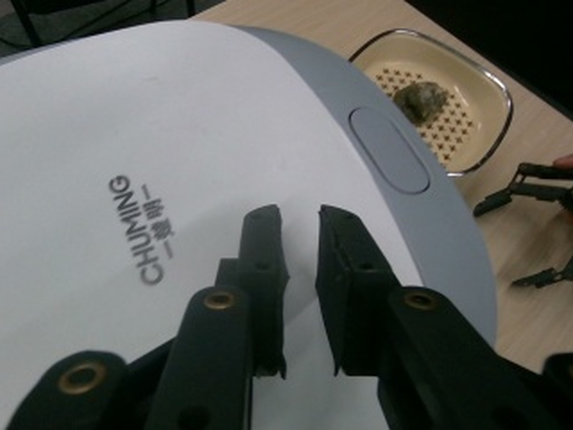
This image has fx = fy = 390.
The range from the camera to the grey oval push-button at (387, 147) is 14.7 centimetres.
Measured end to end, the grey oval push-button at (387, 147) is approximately 4.1 centimetres.
